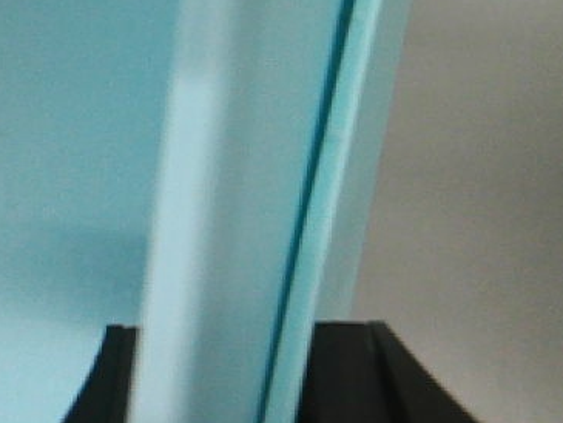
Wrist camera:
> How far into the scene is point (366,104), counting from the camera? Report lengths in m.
Maybe 0.140 m.
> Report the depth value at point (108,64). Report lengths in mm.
Around 189 mm.
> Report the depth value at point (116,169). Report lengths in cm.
Approximately 19.2 cm.
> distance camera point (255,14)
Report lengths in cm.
It's 7.9 cm away.
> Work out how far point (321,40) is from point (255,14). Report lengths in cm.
Roughly 2.8 cm.
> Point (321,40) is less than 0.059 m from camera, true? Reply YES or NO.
NO
